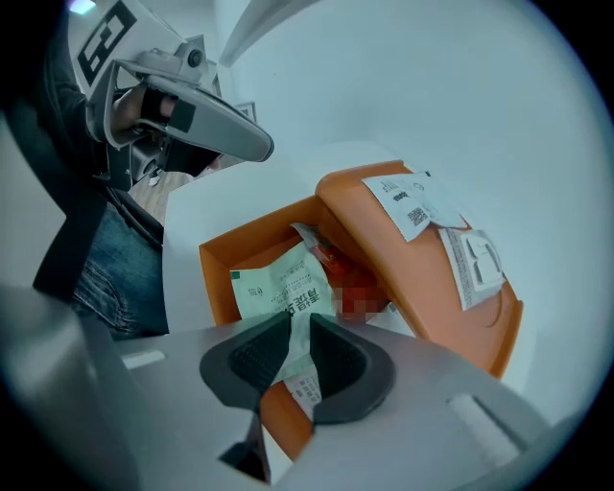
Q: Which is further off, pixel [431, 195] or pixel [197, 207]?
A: pixel [197, 207]
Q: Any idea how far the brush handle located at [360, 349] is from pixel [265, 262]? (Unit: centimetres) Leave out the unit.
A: Not in frame
